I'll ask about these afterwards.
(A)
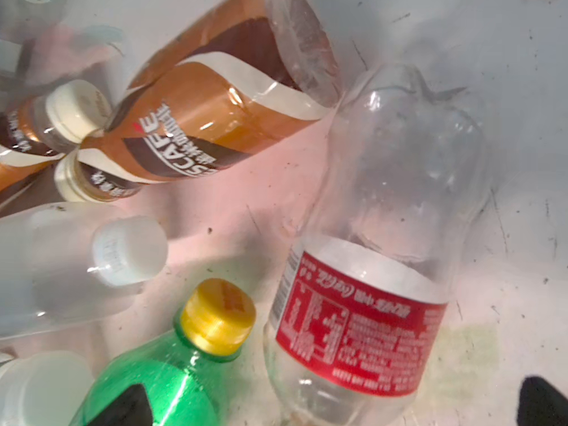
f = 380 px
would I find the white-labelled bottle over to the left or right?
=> left
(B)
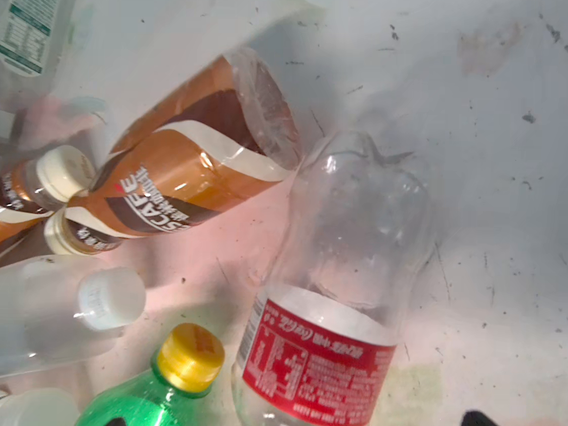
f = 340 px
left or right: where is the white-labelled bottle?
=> left
